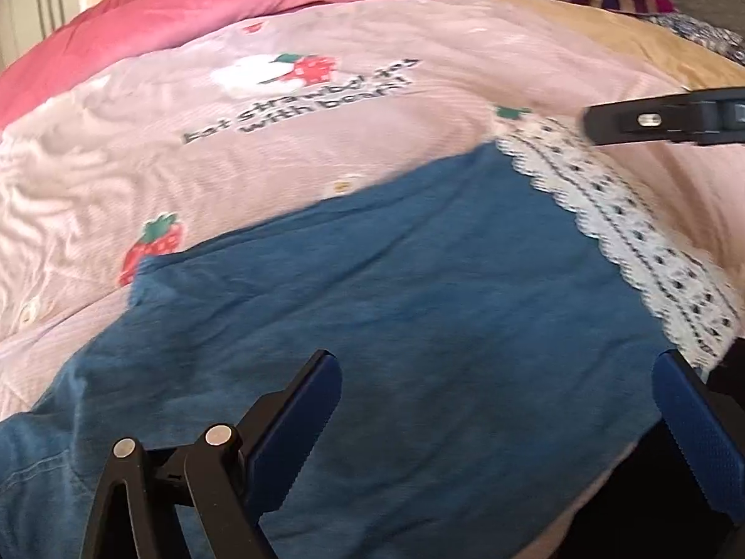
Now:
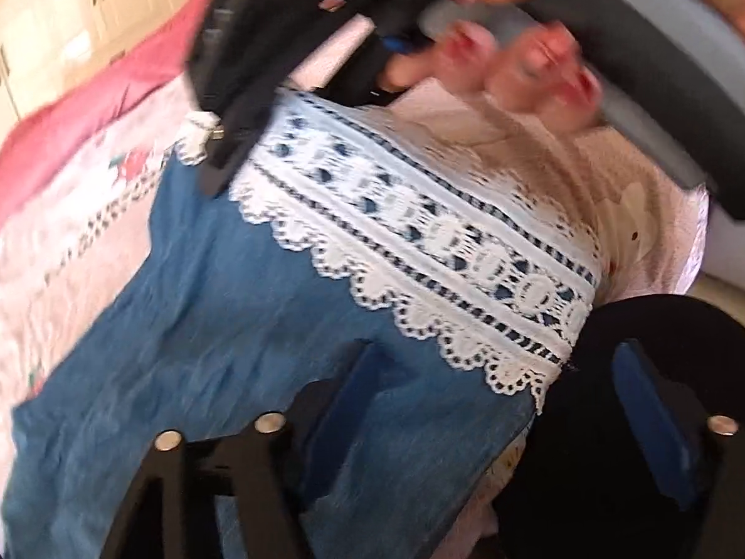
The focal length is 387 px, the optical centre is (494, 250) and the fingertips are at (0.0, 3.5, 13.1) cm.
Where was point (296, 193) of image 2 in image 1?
[599, 209]
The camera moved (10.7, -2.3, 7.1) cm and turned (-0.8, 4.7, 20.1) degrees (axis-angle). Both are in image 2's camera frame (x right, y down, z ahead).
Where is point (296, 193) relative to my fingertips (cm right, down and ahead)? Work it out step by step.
Match in image 1: (599, 209)
Lens distortion: too large to triangulate
Depth by eye ≈ 14.2 cm
Right of the camera ≈ -8.1 cm
Down from the camera ≈ -2.3 cm
Offset = (right, down, depth) − fingertips = (-8.1, -2.3, 14.2) − (0.0, 3.5, 13.1) = (-8.1, -5.8, 1.1) cm
Would the fingertips close on that exact spot? no
